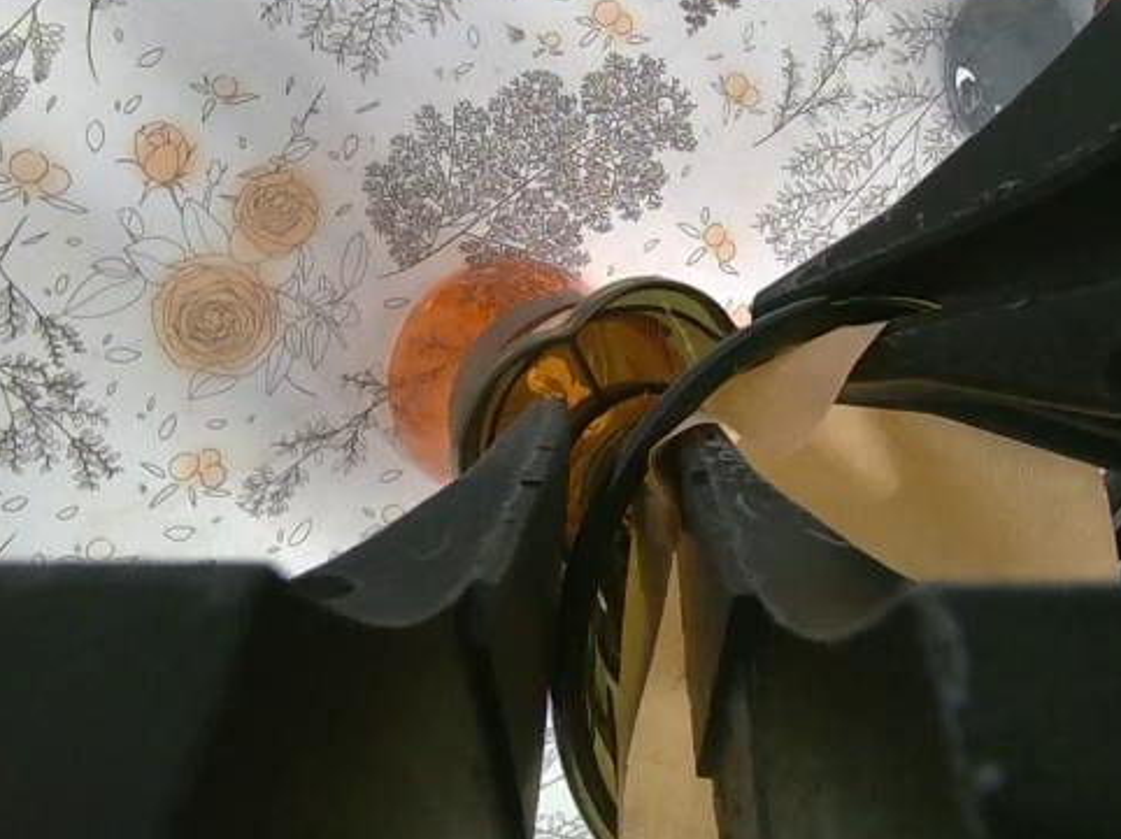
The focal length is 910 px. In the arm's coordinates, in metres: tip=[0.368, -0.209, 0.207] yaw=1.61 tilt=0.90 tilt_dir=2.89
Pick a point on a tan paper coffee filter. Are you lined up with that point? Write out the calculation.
Tan paper coffee filter: at (943, 498)
Spot straight below the gripper: (617, 425)
Gap right in the picture ≈ 0.059 m
Gap up in the picture ≈ -0.015 m
Picture right, in the arm's axes = (cos(yaw), sin(yaw)) = (cos(1.61), sin(1.61)) = (-0.039, 0.999)
Picture up, in the arm's axes = (-sin(yaw), cos(yaw)) = (-0.999, -0.039)
Move = gap right * picture right + gap up * picture up = 0.059 * (-0.039, 0.999) + (-0.015) * (-0.999, -0.039) = (0.013, 0.060) m
Target = tip + move = (0.368, -0.209) + (0.013, 0.060) = (0.381, -0.149) m
Length of the move = sqrt(0.013^2 + 0.060^2) = 0.061 m
Lined up (within 0.02 m)? 0.061 >= 0.02, so no
